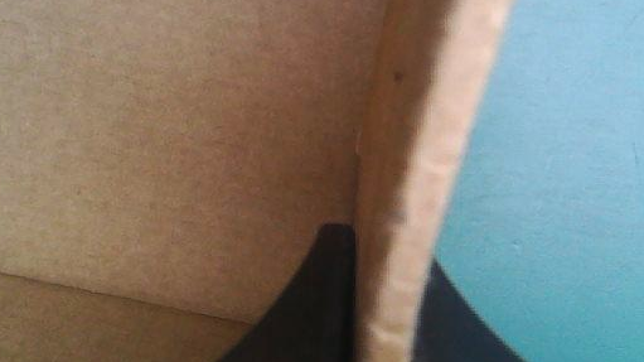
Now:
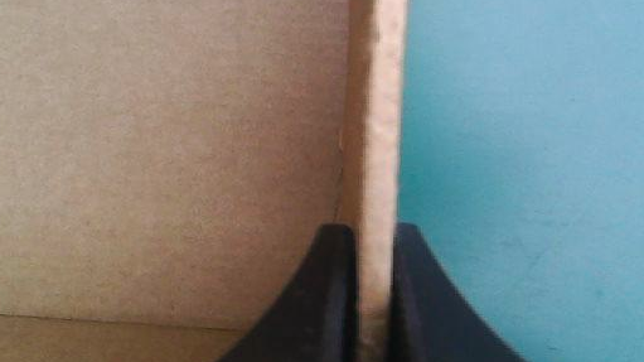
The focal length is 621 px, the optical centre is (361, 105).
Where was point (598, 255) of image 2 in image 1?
out of view
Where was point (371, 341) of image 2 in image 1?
moved
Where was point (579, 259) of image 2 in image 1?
out of view
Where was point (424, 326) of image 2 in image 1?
on the gripper
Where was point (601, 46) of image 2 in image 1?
out of view
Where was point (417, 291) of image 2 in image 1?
on the gripper
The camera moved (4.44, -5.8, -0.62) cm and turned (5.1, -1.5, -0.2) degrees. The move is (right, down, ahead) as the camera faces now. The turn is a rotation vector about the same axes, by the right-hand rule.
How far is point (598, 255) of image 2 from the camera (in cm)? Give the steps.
Same point in image 1: out of view, so can't triangulate
Depth by eye ≈ 19.4 cm
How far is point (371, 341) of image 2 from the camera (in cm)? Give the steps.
Same point in image 1: it moved, so can't triangulate
Depth by eye ≈ 9.6 cm
